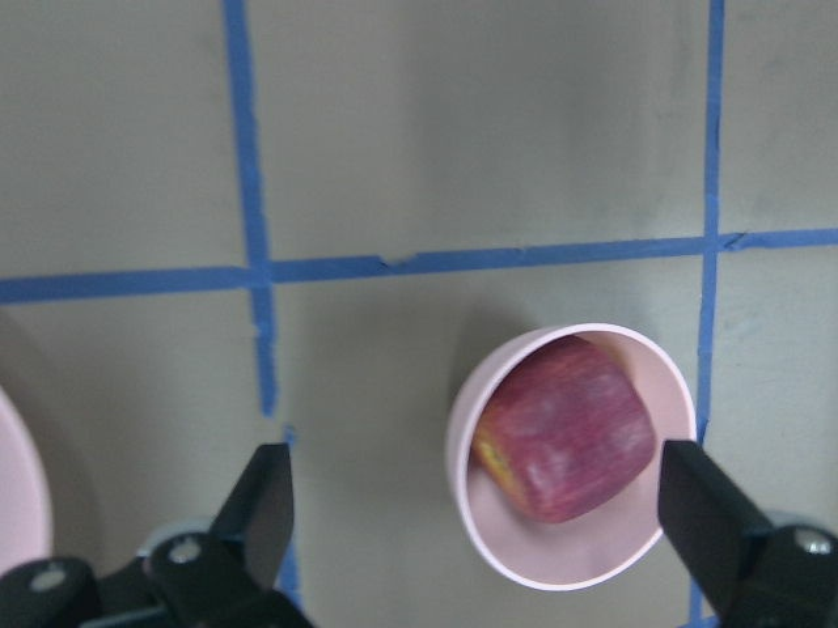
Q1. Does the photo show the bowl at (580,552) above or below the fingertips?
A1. Below

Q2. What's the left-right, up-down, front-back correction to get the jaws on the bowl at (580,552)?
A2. Right 5.7 cm, down 10.1 cm, forward 11.4 cm

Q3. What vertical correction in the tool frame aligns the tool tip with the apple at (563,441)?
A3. Down 3.2 cm

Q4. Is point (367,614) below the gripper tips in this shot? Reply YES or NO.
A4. YES

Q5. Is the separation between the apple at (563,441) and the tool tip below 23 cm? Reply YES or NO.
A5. YES

